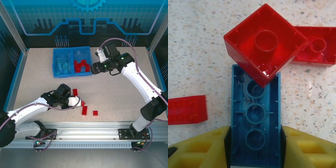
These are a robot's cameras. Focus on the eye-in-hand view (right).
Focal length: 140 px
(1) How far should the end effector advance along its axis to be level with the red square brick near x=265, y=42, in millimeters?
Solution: 17 millimeters
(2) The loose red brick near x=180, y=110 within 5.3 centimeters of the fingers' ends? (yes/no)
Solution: no
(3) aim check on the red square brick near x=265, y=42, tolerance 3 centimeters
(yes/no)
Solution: no
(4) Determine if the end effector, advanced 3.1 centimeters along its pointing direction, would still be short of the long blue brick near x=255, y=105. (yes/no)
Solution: no
